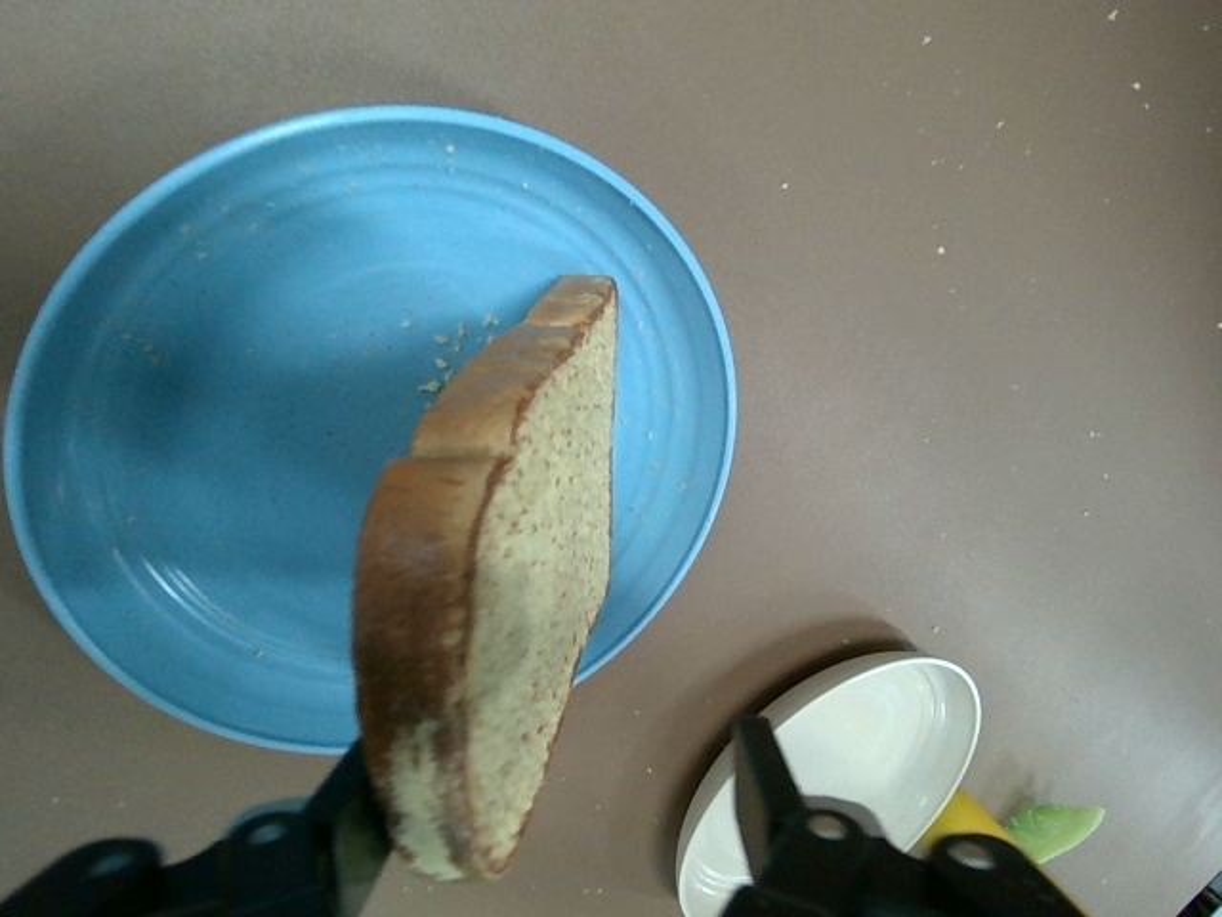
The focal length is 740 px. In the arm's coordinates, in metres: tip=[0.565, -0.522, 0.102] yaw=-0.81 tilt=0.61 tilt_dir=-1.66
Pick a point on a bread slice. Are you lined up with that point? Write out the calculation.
Bread slice: pixel (501, 574)
Going straight down, the gripper lands at: (562, 729)
Offset right in the image ≈ -0.017 m
Offset up in the image ≈ 0.071 m
Image right, in the arm's axes = (cos(yaw), sin(yaw)) = (cos(-0.81), sin(-0.81)) = (0.689, -0.724)
Image up, in the arm's axes = (-sin(yaw), cos(yaw)) = (0.724, 0.689)
Move = offset right * image right + offset up * image up = -0.017 * (0.689, -0.724) + 0.071 * (0.724, 0.689) = (0.040, 0.061) m
Goal = tip + move = (0.565, -0.522) + (0.040, 0.061) = (0.605, -0.461) m
Length of the move = sqrt(0.040^2 + 0.061^2) = 0.073 m
Lined up (within 0.02 m)? 0.073 >= 0.02, so no
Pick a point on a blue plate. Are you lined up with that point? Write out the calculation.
Blue plate: pixel (209, 423)
Going straight down, the gripper lands at: (562, 729)
Offset right in the image ≈ -0.061 m
Offset up in the image ≈ 0.050 m
Image right, in the arm's axes = (cos(yaw), sin(yaw)) = (cos(-0.81), sin(-0.81)) = (0.689, -0.724)
Image up, in the arm's axes = (-sin(yaw), cos(yaw)) = (0.724, 0.689)
Move = offset right * image right + offset up * image up = -0.061 * (0.689, -0.724) + 0.050 * (0.724, 0.689) = (-0.006, 0.079) m
Goal = tip + move = (0.565, -0.522) + (-0.006, 0.079) = (0.559, -0.443) m
Length of the move = sqrt((-0.006)^2 + 0.079^2) = 0.079 m
Lined up (within 0.02 m)? 0.079 >= 0.02, so no
